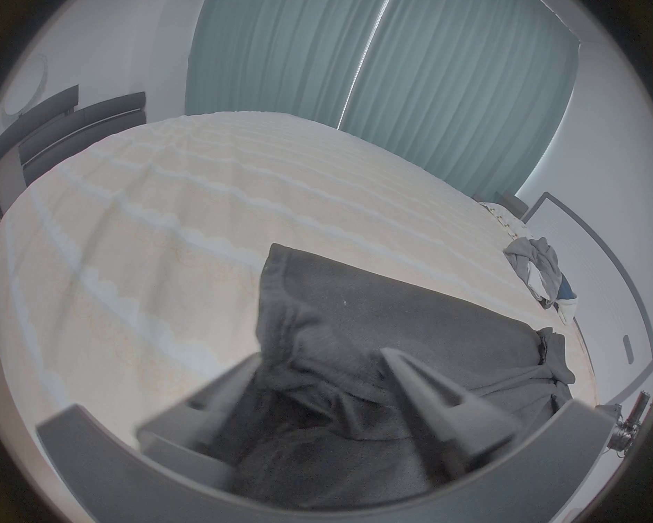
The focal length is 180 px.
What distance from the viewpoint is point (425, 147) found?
1171 mm

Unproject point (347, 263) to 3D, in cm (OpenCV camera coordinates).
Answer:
(1.9, 0.2, 16.3)

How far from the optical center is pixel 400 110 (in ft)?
3.39

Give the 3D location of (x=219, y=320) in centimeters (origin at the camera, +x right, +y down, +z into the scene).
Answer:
(-6.4, 3.5, 9.4)

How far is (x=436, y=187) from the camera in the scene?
663mm

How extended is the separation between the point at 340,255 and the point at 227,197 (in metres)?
0.13

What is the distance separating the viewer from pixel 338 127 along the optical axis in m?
1.23

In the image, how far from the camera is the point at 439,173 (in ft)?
4.16

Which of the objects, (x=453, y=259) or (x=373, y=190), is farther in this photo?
(x=373, y=190)

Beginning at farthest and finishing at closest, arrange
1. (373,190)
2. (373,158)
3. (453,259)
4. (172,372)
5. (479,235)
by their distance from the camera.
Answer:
(373,158)
(479,235)
(373,190)
(453,259)
(172,372)

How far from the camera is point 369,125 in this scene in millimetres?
1167

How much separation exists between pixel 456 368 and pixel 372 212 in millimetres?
216

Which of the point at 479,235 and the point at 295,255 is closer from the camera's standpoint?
the point at 295,255

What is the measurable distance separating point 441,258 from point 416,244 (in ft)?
0.15

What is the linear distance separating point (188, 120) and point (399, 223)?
649mm

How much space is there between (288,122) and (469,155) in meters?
1.42

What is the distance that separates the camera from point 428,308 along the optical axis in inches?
6.19

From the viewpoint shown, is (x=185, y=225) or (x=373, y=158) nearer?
(x=185, y=225)

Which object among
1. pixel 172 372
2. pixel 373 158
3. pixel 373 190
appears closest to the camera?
pixel 172 372

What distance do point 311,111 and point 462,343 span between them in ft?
5.44

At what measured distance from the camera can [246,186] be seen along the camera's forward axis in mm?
194

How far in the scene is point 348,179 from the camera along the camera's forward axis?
1.042 ft

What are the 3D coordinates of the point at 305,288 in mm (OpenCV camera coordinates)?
(-16, 20, 132)
